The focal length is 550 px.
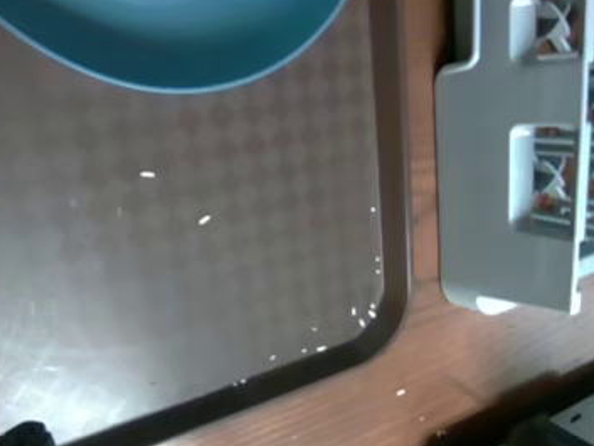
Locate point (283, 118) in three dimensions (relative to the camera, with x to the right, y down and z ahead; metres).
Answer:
(-0.008, -0.058, 0.310)

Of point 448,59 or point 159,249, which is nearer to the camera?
point 159,249

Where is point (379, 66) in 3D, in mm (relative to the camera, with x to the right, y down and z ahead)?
(49, -93, 334)

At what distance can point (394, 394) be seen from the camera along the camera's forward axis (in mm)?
397

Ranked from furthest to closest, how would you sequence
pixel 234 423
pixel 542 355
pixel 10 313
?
pixel 542 355, pixel 234 423, pixel 10 313

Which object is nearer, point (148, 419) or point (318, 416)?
point (148, 419)

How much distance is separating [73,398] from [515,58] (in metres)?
0.30

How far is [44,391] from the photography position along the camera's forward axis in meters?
0.27

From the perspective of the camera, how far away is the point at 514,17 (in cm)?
30.9

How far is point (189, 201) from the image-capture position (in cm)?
29.0

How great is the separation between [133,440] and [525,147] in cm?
28.0

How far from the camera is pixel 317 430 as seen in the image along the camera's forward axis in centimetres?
36.7

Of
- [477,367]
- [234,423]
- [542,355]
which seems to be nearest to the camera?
[234,423]

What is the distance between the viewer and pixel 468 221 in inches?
14.33

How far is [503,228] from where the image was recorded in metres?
0.34

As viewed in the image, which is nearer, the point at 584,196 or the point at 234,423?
the point at 584,196

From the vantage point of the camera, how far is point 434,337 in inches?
16.06

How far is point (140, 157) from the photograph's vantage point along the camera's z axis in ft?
0.90

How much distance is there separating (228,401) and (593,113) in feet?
1.17

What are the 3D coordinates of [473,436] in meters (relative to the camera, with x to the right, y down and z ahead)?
(0.146, 0.177, 0.446)

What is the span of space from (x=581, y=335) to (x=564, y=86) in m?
0.30

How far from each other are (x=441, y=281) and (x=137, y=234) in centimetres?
22.4

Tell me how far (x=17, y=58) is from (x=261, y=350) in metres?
0.20
